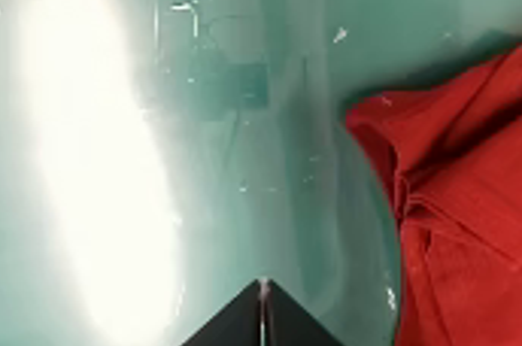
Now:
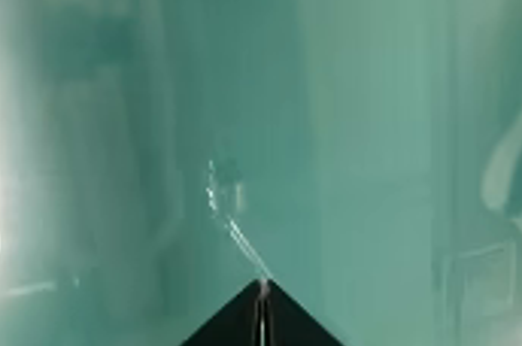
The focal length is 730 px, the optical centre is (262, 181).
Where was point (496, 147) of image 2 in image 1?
out of view
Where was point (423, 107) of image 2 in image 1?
out of view
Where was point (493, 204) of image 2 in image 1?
out of view
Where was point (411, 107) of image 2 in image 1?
out of view
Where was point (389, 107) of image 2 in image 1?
out of view
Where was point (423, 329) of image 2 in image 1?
out of view
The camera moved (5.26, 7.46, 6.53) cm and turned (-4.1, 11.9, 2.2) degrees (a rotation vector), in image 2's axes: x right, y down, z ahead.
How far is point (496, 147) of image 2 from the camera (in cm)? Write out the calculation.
Match in image 1: out of view, so can't triangulate
Depth by eye ~ 41.7 cm
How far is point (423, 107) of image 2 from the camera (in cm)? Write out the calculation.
Match in image 1: out of view, so can't triangulate
Depth by eye ~ 39.3 cm
